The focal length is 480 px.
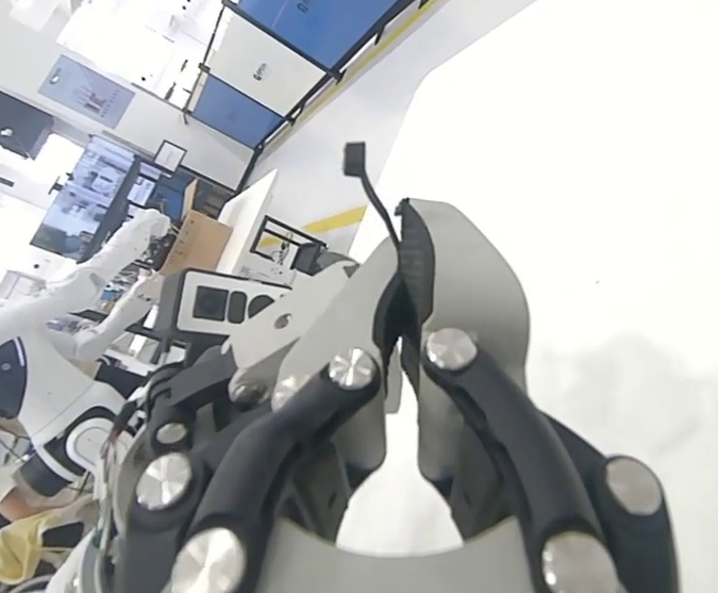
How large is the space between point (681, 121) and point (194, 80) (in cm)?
498.7

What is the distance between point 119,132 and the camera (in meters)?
4.212

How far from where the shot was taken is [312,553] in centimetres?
6.9

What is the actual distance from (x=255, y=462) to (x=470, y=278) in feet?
0.170

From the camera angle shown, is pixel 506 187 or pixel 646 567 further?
pixel 506 187

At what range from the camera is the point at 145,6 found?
183.75 inches

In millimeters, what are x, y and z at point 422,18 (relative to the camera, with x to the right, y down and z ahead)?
(386, -1682, 2637)

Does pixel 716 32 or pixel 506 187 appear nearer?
pixel 716 32

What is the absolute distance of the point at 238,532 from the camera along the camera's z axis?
70 millimetres

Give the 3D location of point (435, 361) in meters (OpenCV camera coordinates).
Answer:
(0.014, 0.011, 0.084)

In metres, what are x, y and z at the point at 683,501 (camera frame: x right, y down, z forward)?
(0.135, 0.085, 0.189)

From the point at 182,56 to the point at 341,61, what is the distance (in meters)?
2.081

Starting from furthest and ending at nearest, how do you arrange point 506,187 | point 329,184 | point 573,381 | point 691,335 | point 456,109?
point 329,184 > point 456,109 > point 506,187 > point 573,381 > point 691,335

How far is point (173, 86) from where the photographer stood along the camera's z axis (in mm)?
4681

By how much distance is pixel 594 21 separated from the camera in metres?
0.326

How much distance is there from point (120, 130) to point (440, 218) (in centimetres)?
475.2

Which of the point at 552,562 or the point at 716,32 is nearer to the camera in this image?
the point at 552,562

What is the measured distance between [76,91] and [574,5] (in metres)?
4.599

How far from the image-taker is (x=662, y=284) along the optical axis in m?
0.222

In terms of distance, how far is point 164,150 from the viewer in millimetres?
4341

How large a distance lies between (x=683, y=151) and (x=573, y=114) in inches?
4.16

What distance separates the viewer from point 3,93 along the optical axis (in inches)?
151.44

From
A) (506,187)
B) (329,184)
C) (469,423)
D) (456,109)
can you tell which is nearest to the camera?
(469,423)
